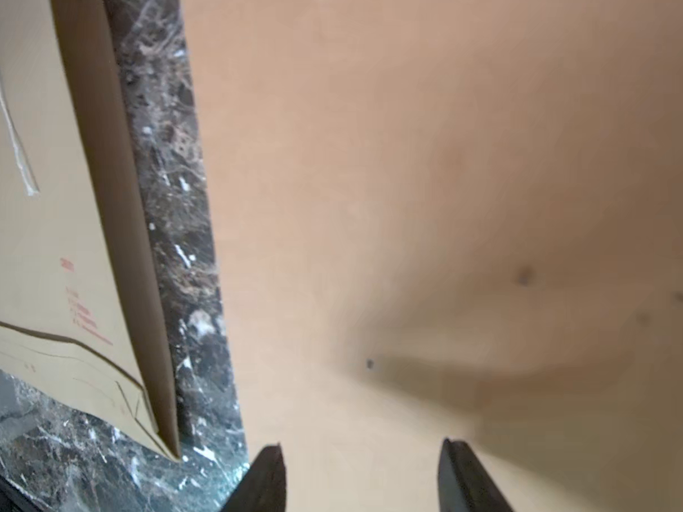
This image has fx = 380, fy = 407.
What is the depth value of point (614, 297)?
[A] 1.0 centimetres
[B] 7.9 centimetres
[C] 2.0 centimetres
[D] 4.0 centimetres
B
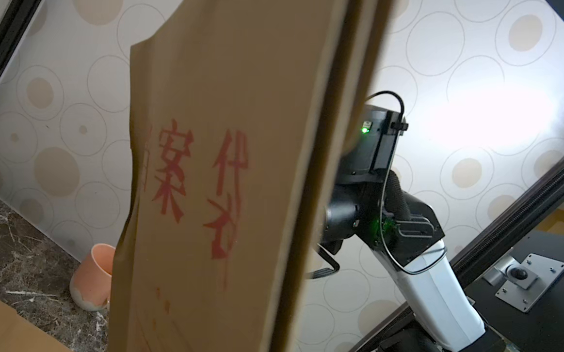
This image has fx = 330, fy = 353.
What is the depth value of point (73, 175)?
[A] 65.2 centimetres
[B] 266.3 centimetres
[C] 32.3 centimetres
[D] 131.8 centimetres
A
